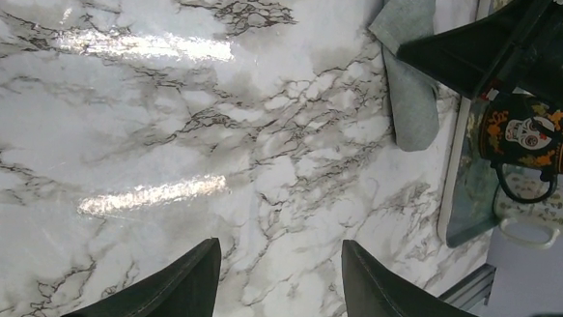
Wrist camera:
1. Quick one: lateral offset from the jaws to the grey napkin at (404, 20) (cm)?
right by 10.2
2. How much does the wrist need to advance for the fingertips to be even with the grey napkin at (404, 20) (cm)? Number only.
25.4
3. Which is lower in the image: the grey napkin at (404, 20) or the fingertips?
the fingertips
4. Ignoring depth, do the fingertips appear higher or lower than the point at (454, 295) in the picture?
higher
